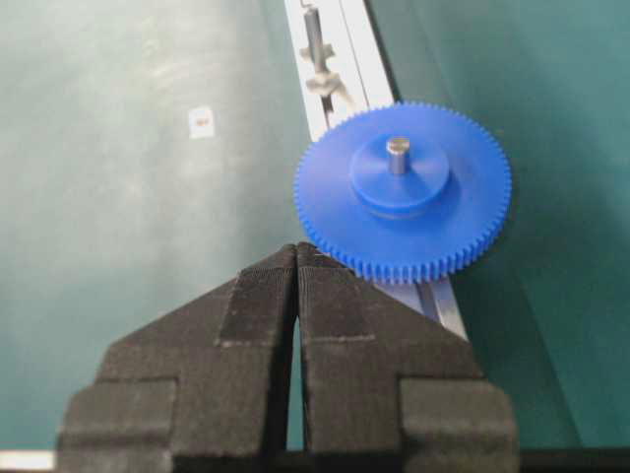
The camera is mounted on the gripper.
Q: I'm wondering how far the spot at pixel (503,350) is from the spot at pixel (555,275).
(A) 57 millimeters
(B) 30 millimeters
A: (A)
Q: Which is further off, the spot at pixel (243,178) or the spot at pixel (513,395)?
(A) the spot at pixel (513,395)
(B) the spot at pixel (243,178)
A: (B)
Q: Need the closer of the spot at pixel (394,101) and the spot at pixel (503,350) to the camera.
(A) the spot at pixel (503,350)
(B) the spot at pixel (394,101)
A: (A)
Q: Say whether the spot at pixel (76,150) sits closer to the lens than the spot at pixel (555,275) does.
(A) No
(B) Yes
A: (A)
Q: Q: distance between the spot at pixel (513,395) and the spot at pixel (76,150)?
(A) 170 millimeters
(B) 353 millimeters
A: (B)
